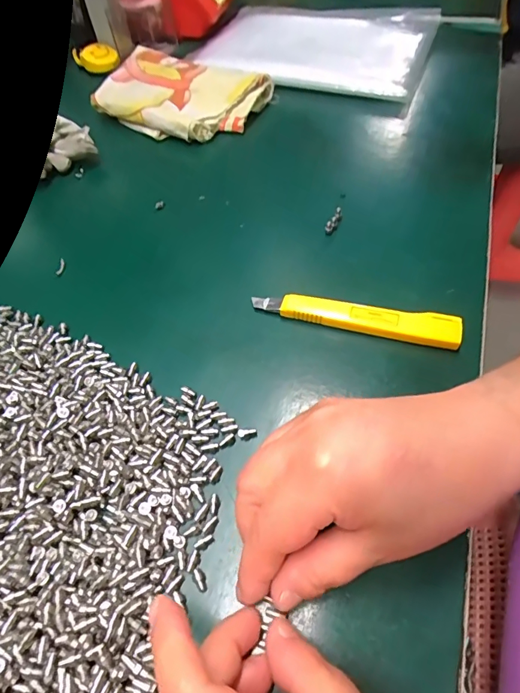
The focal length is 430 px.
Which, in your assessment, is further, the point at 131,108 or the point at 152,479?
the point at 131,108

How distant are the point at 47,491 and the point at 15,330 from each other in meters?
0.128

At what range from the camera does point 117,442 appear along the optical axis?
0.801 ft

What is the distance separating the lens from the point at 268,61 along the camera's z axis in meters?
0.472

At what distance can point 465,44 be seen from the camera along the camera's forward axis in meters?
0.513

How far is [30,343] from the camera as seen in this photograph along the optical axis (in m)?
0.290

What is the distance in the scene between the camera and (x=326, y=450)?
0.167m

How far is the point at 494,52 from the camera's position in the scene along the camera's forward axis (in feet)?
1.643

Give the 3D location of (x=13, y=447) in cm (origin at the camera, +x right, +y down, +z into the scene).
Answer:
(-14.0, 5.8, 24.4)

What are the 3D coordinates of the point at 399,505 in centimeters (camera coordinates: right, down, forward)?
(5.3, 6.0, 16.3)

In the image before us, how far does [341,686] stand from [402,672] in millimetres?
40

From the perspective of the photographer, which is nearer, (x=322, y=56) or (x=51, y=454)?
(x=51, y=454)

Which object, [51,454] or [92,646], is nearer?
[92,646]

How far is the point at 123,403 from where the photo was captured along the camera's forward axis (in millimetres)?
260

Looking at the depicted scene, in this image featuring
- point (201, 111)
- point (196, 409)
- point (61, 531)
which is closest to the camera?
point (61, 531)

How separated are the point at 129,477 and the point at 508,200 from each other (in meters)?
1.080

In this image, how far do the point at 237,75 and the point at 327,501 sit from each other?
1.546ft

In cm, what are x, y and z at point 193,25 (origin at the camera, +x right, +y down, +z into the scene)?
(-8.4, -40.3, 54.1)

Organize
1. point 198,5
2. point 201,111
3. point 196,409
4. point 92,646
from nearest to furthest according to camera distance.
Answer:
point 92,646 < point 196,409 < point 201,111 < point 198,5

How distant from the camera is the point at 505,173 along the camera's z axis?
2.995ft

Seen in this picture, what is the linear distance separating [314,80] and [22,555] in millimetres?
495

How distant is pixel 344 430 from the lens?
6.75 inches

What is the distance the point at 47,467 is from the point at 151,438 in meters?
0.057
